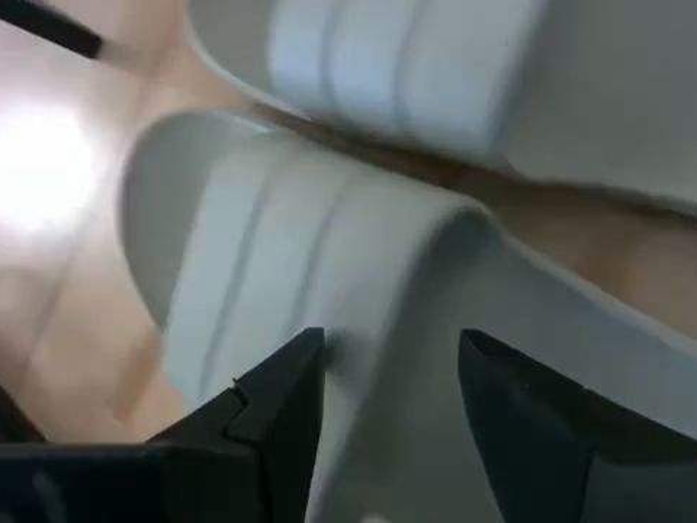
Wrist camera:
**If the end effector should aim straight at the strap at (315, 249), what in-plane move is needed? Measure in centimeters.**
Left: 1.9 cm, then up: 1.9 cm

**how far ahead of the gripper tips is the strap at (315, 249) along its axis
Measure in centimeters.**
1.7 cm

